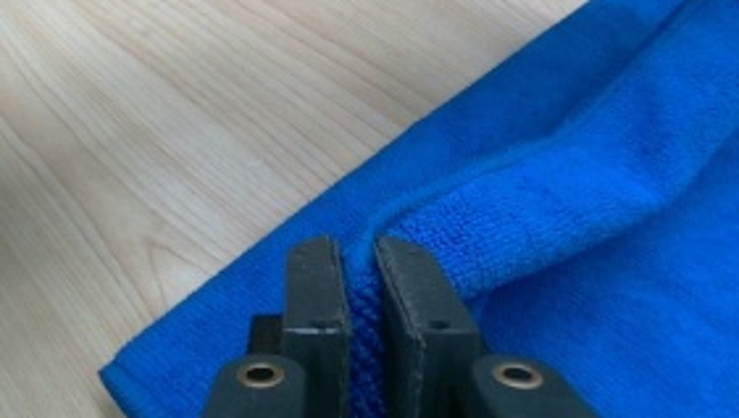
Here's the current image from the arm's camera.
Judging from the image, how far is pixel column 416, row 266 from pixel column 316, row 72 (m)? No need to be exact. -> 0.19 m.
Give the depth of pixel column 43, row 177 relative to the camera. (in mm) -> 218 mm.
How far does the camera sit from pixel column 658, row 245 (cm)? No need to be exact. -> 20 cm.
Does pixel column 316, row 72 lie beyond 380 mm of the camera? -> No.
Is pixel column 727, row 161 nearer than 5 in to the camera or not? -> No.
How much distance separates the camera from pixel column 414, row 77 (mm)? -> 267 mm.
